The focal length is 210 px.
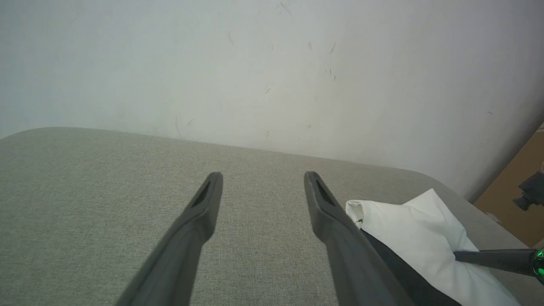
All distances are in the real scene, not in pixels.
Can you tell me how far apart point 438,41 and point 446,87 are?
0.548ft

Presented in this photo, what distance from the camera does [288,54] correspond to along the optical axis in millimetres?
535

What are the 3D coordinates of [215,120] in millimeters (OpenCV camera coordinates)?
(-154, -76, 590)

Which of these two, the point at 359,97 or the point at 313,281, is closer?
the point at 313,281

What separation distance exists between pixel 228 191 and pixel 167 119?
356 millimetres

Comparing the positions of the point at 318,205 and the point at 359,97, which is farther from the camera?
the point at 359,97

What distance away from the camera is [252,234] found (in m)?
0.258

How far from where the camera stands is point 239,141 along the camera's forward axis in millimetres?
634

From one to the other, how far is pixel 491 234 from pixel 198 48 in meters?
0.737

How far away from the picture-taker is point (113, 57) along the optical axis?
0.476 meters

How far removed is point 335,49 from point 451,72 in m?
0.417

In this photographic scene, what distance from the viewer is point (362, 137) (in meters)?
0.707

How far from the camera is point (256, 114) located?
0.603m

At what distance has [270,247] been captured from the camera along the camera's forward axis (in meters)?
0.248

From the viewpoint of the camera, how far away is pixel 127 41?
46.5cm

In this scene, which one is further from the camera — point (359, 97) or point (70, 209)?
point (359, 97)

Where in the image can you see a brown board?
(505,195)

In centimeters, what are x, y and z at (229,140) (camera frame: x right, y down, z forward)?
(-12.2, -1.8, 62.8)
